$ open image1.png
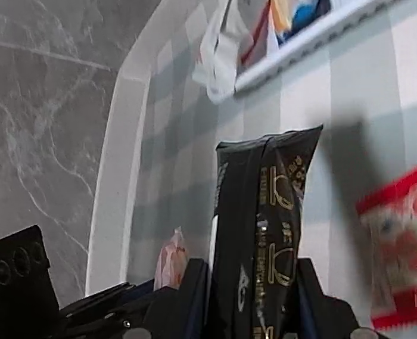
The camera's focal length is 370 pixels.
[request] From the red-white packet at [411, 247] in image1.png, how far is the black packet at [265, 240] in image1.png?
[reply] I get 6.9 cm.
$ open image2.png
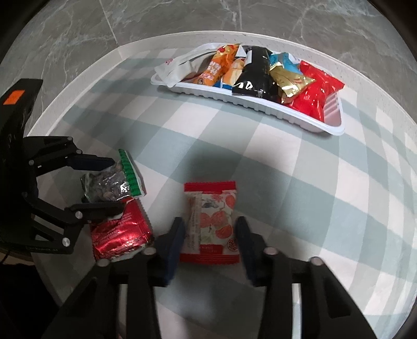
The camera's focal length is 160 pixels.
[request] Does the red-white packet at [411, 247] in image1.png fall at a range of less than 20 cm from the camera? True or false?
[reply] True.
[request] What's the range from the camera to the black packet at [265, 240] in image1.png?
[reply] Estimated at 11.0 cm.
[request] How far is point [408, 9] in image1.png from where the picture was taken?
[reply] Approximately 16.6 cm.
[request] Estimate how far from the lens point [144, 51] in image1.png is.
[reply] It's roughly 59.2 cm from the lens.
